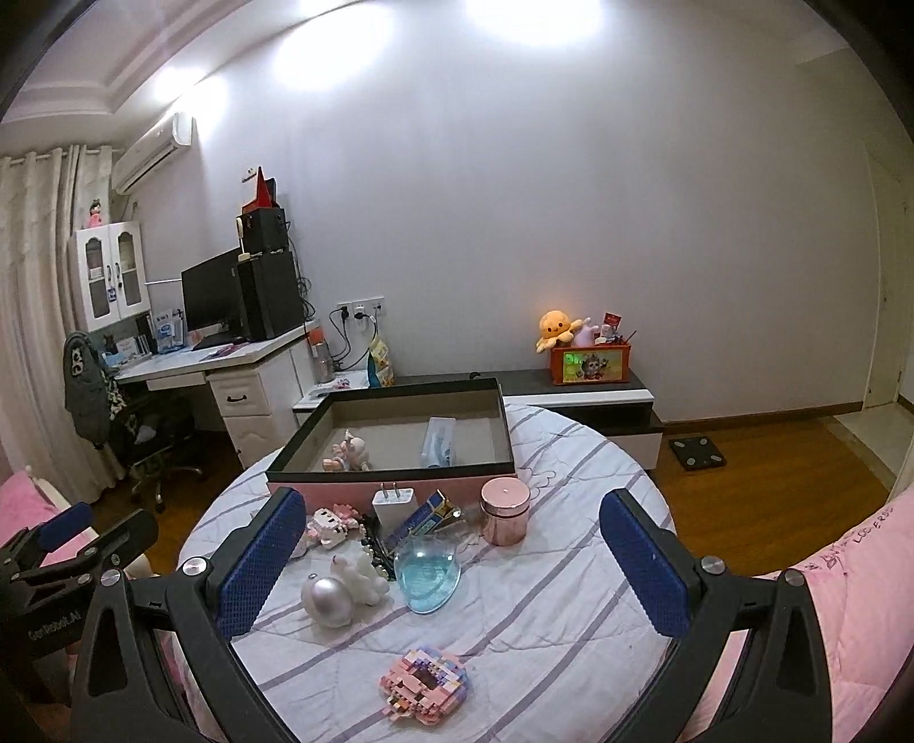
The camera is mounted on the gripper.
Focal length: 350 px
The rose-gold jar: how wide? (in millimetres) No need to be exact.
41
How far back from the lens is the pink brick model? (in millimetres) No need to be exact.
169
